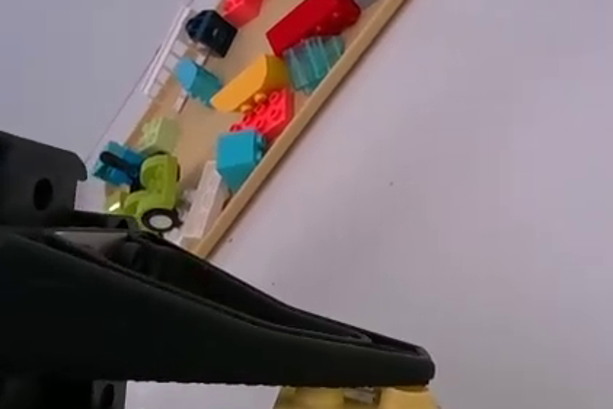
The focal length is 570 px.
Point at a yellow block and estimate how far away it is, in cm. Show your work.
Pixel: (264, 76)
Endpoints: (222, 110), (283, 62)
Span in pixels = √((283 − 222)² + (110 − 62)²) = 78 px
Actual span ≈ 6.3 cm
Depth = focal length × actual span / span in pixels = 570 × 6.3 / 78 = 46.0 cm
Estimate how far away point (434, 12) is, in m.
0.36
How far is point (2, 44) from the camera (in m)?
0.64
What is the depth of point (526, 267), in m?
0.25
